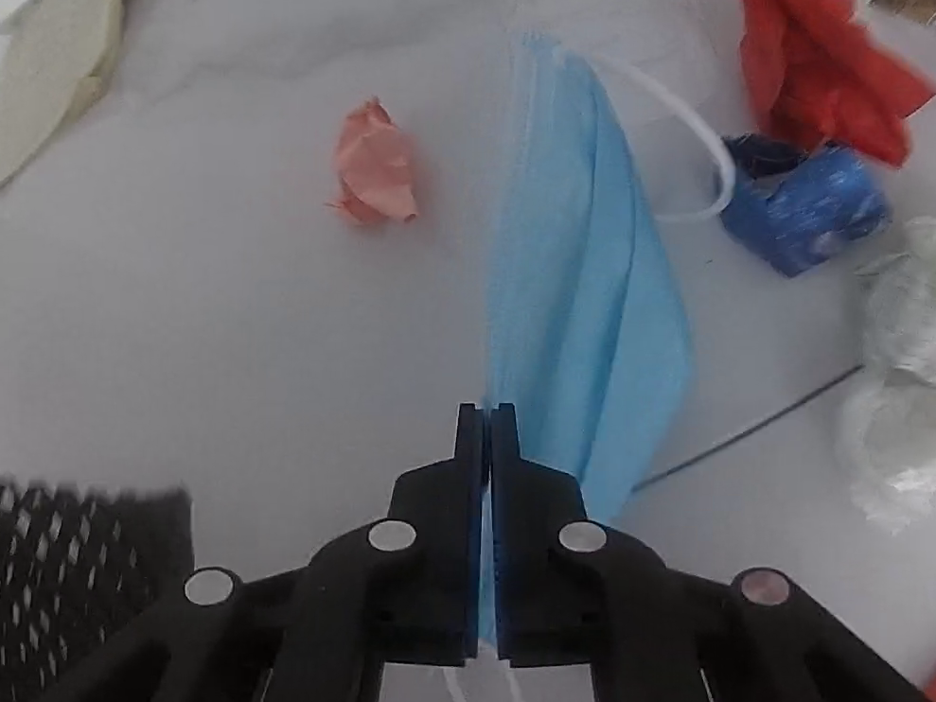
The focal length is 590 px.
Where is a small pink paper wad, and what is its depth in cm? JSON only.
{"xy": [378, 165], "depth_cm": 20.4}
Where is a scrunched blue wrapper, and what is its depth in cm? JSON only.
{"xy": [808, 208], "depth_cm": 13.6}
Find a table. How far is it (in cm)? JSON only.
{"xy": [201, 316], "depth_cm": 24.4}
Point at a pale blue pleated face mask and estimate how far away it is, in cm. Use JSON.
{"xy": [580, 259], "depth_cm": 13.8}
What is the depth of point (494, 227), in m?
0.201
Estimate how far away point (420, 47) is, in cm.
24.2
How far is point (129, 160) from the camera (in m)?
0.315
